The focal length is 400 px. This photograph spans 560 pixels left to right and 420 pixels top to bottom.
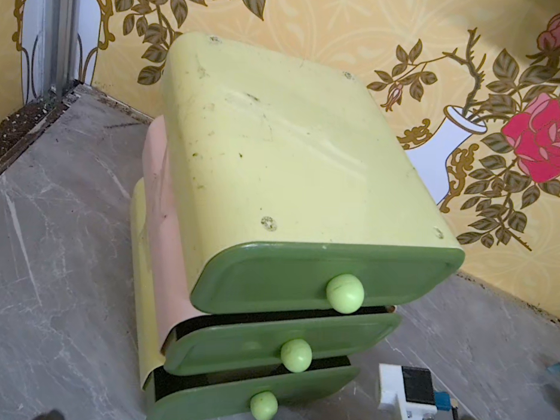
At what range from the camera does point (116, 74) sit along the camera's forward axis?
0.573m

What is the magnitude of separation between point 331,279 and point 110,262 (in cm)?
26.3

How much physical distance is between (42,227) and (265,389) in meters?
0.276

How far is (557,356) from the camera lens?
65.4 cm

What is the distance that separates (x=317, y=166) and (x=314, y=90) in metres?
0.091

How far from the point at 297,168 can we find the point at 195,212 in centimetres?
7.3

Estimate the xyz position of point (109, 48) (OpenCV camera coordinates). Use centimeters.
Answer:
(-24.4, -21.4, 55.1)

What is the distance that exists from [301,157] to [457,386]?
40.4 cm

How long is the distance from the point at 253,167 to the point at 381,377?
208mm

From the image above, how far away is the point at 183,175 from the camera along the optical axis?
25.0 cm

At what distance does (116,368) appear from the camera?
1.158ft

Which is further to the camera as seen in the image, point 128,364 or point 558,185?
point 558,185

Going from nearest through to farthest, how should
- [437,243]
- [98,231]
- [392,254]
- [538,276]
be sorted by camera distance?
[392,254] < [437,243] < [98,231] < [538,276]

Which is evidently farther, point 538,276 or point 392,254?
point 538,276

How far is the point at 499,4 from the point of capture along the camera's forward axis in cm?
47.0

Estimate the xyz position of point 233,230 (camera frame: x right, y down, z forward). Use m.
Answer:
(-0.026, 0.010, 0.212)

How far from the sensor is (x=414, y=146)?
58.7cm

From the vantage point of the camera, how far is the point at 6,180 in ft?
1.366

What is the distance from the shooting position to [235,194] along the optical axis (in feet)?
0.743

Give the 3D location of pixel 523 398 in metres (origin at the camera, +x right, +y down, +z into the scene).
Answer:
(0.319, 0.235, 0.562)

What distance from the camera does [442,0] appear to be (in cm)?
47.3

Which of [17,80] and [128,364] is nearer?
[128,364]

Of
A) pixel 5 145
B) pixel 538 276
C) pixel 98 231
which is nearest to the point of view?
pixel 98 231
